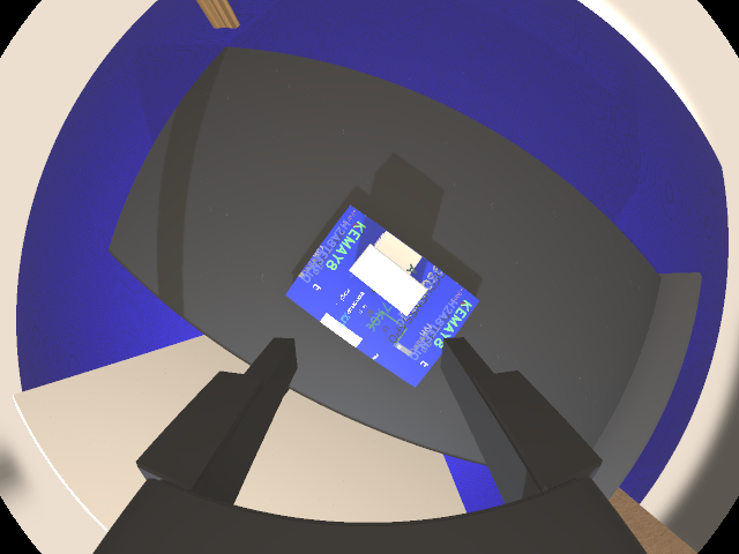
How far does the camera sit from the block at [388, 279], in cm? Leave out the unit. 28.4
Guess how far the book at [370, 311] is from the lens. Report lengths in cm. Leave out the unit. 33.6
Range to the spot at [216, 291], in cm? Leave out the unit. 35.5
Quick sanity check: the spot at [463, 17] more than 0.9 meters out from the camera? yes
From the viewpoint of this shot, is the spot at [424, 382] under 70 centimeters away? yes
